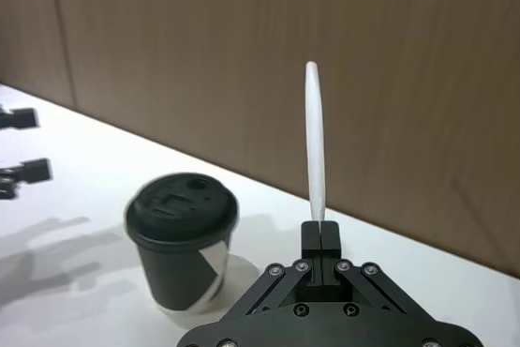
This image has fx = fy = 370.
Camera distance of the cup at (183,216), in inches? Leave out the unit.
11.1
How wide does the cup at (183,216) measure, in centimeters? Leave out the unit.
7.9
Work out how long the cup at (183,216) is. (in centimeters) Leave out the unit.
11.4
